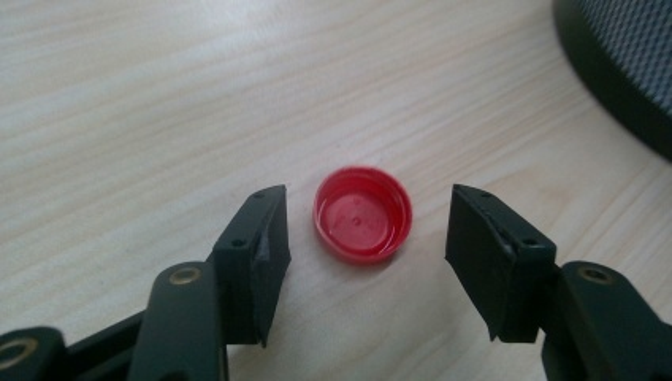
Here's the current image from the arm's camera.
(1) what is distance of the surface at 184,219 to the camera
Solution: Its depth is about 4.5 inches.
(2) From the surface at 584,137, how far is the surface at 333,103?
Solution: It comes to 4.6 inches.
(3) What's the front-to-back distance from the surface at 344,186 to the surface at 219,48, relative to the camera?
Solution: by 1.0 inches
